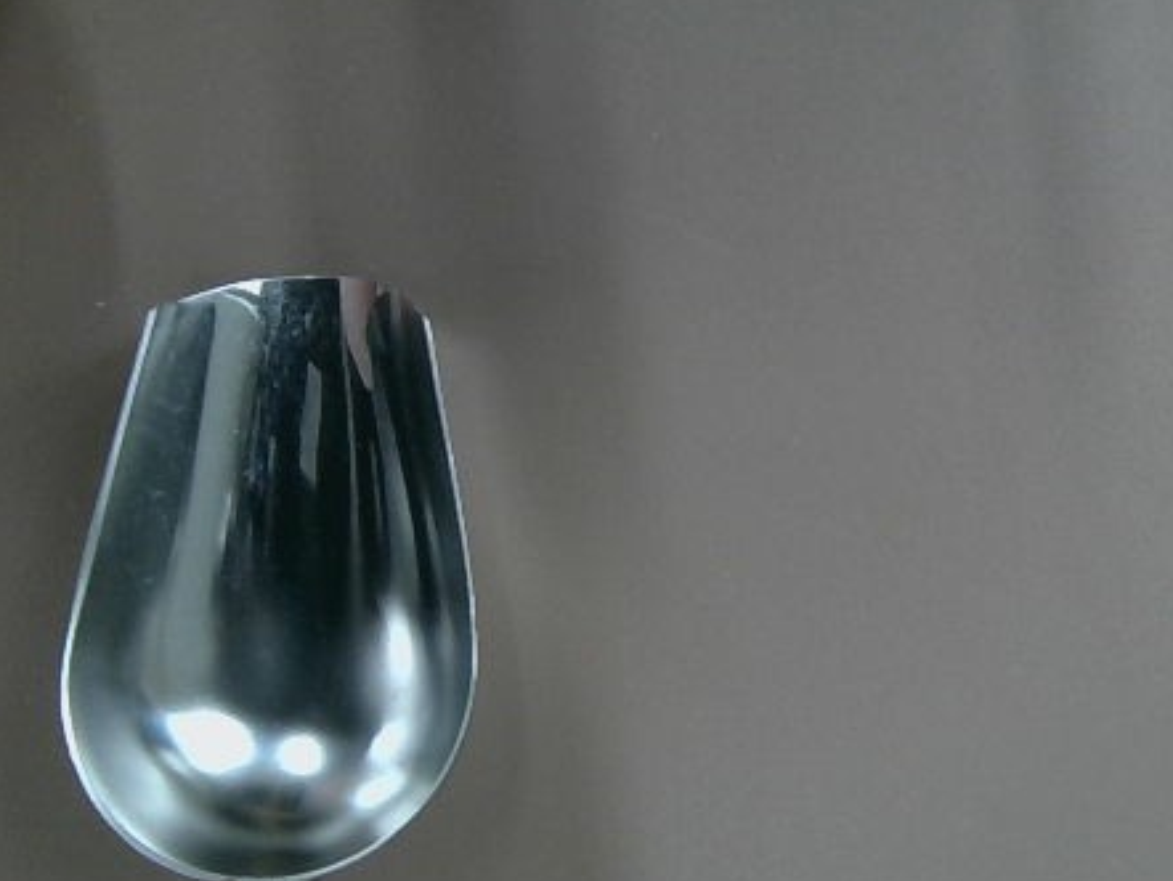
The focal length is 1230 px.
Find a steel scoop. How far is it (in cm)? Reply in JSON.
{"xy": [277, 619], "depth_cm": 29.7}
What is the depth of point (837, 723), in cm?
33.6
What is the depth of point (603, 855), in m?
0.339
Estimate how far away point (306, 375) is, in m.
0.308
